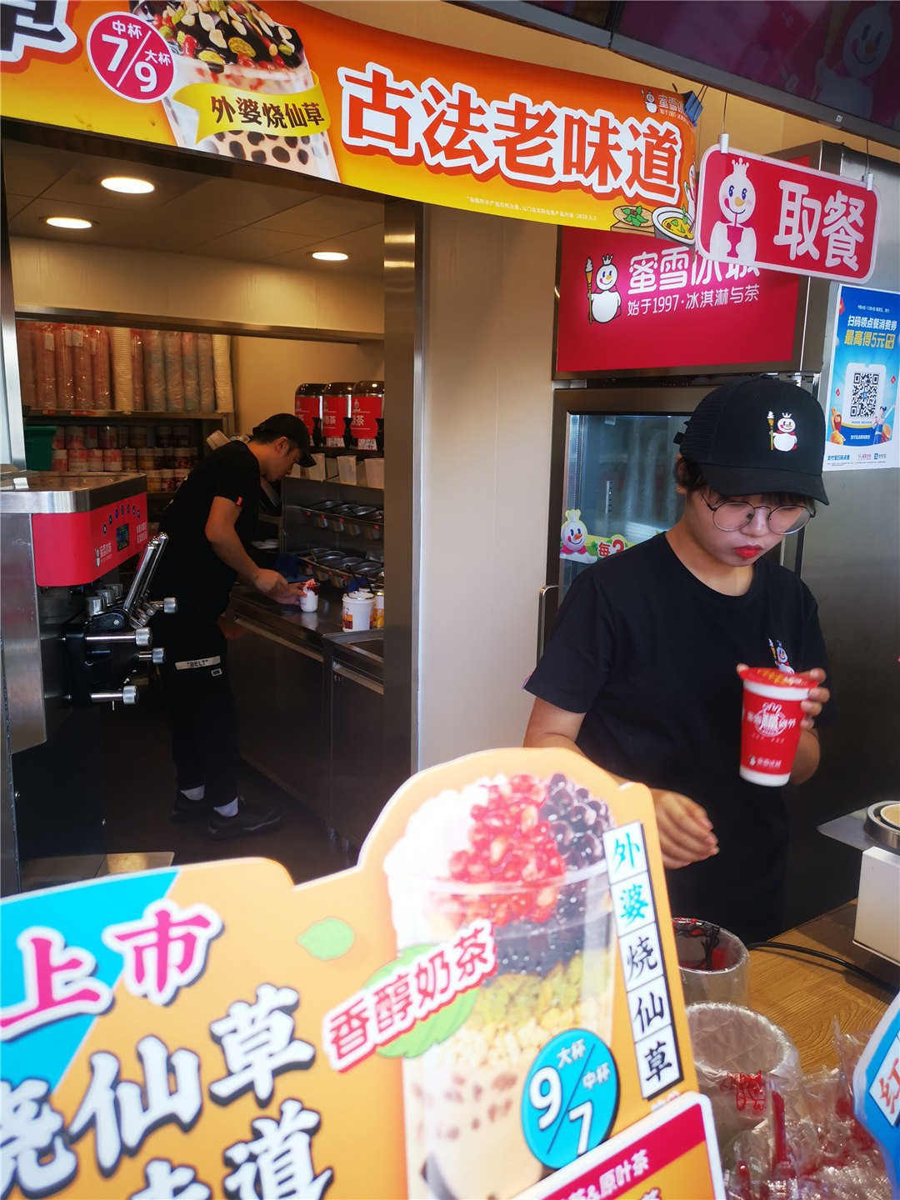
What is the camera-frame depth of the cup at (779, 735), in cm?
115.0
